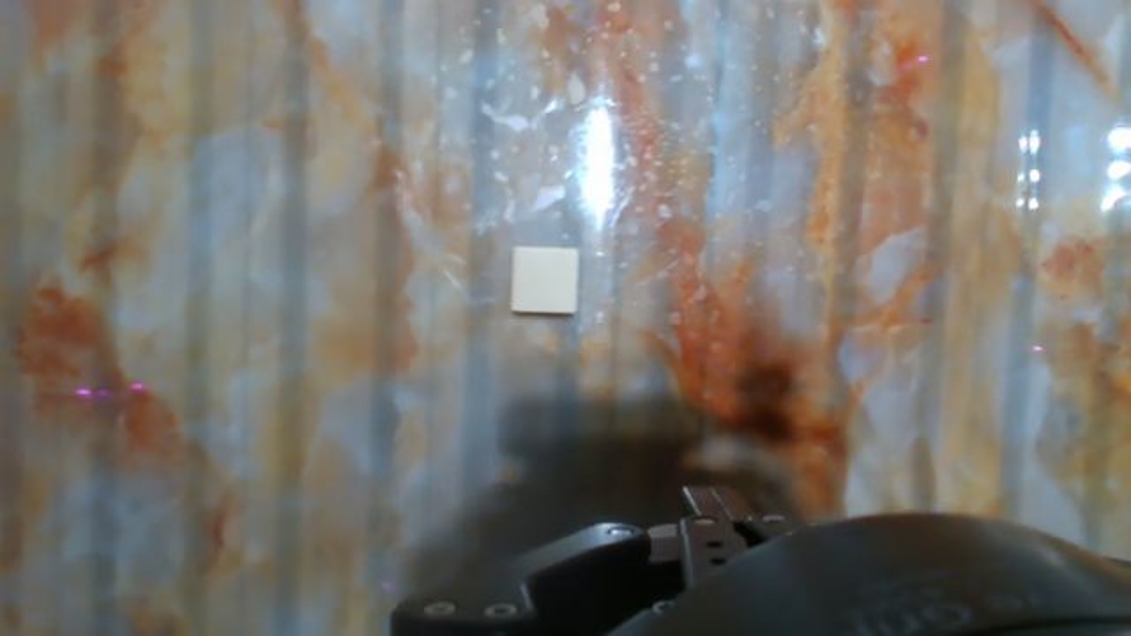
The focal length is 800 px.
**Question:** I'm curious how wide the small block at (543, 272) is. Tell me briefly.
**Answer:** The span of the small block at (543, 272) from edge to edge is 2.9 cm.

